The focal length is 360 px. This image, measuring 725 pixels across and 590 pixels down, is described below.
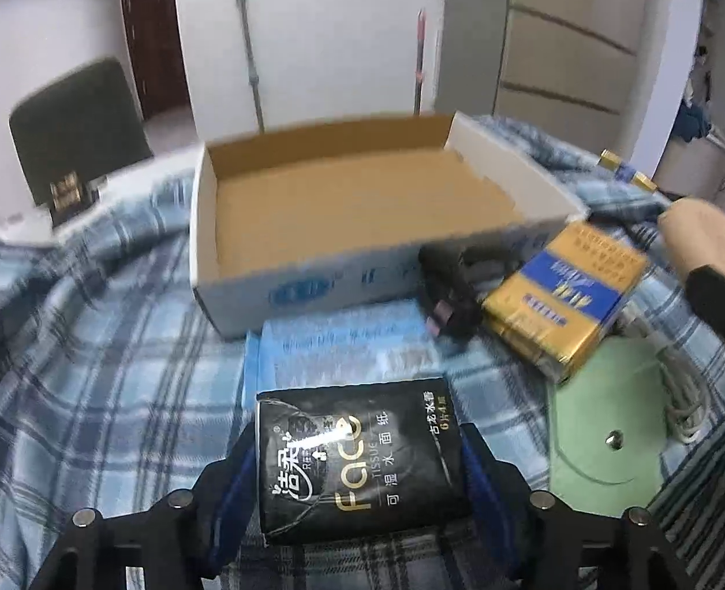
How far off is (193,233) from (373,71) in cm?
130.3

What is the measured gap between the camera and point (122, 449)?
0.418 feet

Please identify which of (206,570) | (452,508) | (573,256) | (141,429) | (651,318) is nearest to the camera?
(206,570)

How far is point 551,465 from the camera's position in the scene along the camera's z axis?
124mm

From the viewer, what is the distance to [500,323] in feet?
0.518

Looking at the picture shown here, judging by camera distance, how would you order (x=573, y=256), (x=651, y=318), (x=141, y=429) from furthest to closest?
(x=651, y=318) > (x=573, y=256) > (x=141, y=429)

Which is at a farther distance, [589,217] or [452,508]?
[589,217]

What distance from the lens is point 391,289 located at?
0.633 feet

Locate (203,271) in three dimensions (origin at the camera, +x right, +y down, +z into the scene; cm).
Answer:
(-7.7, -1.3, 16.1)

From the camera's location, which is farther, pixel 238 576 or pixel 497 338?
pixel 497 338

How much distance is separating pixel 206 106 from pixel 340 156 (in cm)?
114.3

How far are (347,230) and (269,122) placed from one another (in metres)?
1.228

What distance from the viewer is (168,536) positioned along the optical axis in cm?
5.5

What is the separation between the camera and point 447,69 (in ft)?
3.674

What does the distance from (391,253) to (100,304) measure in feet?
0.636

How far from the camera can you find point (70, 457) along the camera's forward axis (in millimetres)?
119

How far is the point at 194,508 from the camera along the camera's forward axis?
0.066m

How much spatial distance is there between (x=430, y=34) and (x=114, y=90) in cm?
109.5

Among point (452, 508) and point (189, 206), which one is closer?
point (452, 508)

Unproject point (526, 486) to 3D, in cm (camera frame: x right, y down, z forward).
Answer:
(4.3, 4.8, 7.5)

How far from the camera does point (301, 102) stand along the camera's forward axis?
1.203 metres

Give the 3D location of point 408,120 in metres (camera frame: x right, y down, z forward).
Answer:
(0.044, -0.169, 0.311)

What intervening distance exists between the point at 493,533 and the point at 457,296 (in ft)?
0.377
